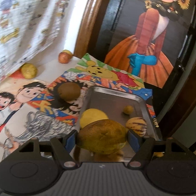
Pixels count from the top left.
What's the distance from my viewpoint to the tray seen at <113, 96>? 0.385 metres
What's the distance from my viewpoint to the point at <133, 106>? 0.361 metres
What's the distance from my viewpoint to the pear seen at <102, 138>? 0.119 metres
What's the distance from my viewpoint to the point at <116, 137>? 0.121 metres
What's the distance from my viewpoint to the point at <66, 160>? 0.060 metres
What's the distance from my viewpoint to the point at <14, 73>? 0.310 metres
